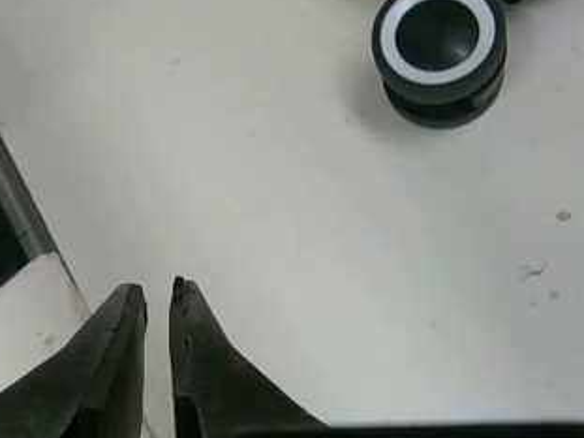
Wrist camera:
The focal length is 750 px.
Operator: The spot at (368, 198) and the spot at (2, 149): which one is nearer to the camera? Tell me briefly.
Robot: The spot at (368, 198).
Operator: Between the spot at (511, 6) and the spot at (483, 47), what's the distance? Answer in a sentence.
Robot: I'd say 6.7 cm.
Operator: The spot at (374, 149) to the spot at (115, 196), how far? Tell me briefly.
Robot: Straight line: 14.3 cm.
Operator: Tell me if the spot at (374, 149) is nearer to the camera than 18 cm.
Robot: No.
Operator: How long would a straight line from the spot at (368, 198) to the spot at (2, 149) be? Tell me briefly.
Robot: Close to 23.7 cm.
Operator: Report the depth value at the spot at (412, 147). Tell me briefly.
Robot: About 35.5 cm.
